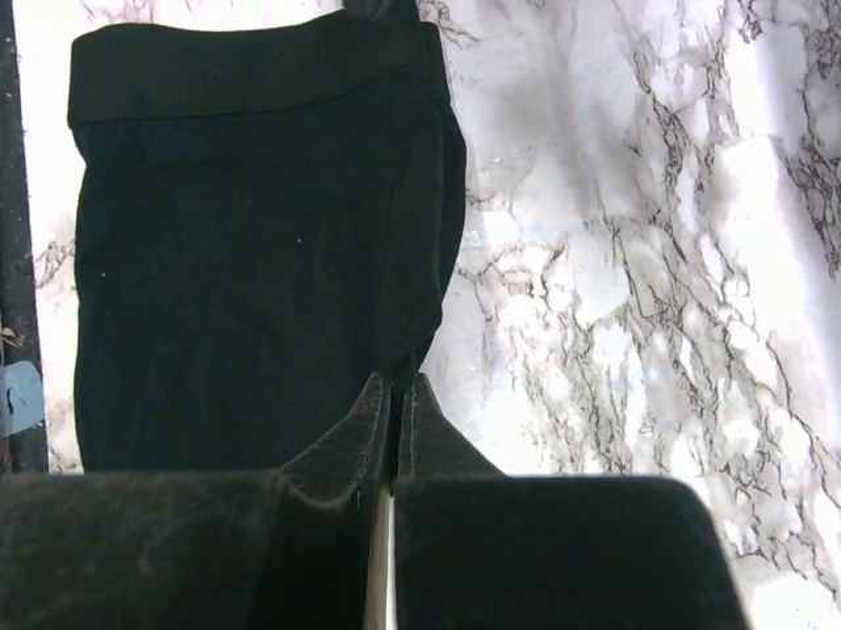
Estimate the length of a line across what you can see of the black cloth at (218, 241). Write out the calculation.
Physical size ~ 17.3 cm
Edge pixels: (77, 245), (459, 236)
Size in pixels = sqrt((459 - 77)**2 + (245 - 236)**2) = 382 px
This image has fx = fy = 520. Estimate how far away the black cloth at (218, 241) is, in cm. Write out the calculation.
Depth = focal length * physical size / size in pixels = 520 * 17.3 / 382 = 23.5 cm
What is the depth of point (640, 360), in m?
0.242
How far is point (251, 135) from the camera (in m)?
0.232
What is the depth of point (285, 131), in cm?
23.3
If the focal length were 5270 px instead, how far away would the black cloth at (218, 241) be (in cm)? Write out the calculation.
Depth = focal length * physical size / size in pixels = 5270 * 17.3 / 382 = 238.7 cm
